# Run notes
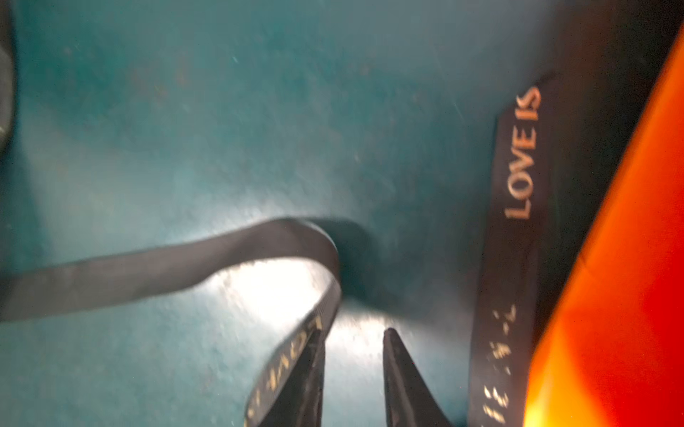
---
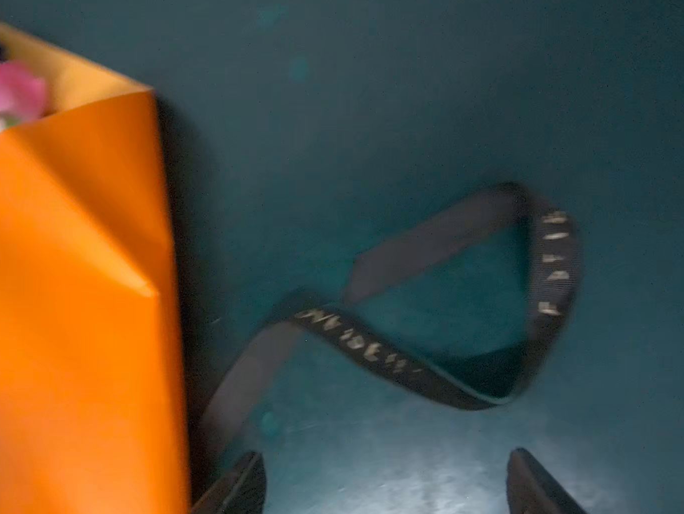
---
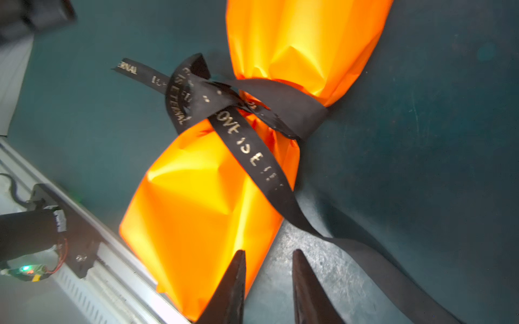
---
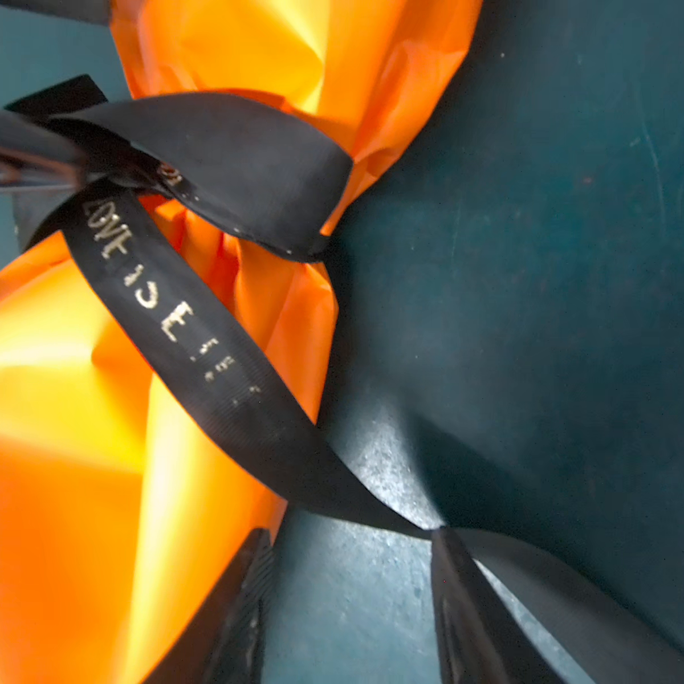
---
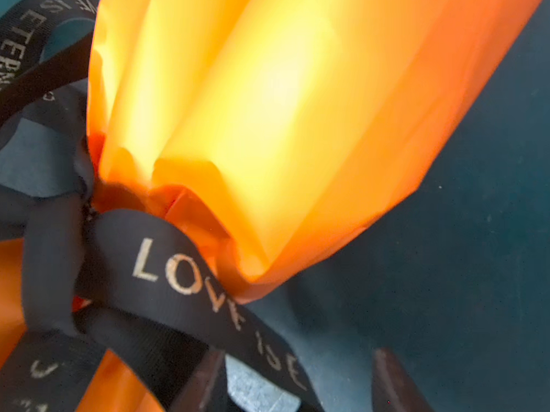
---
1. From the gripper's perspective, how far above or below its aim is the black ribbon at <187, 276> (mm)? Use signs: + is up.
14
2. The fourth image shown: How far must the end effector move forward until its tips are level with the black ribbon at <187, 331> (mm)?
27
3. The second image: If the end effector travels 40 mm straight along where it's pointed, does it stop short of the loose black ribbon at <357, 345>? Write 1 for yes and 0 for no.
1
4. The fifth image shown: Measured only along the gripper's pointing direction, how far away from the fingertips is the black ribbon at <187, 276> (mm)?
18
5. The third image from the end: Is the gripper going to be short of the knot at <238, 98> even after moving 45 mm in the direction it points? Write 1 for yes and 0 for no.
1
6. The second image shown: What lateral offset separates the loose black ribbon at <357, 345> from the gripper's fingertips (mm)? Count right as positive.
-7
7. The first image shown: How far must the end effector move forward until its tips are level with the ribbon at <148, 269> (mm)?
42
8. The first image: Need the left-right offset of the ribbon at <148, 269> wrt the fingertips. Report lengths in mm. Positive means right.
-106
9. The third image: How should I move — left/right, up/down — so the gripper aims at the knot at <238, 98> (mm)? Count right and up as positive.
(-18, 62)
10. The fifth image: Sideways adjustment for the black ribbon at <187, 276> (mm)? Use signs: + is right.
-27
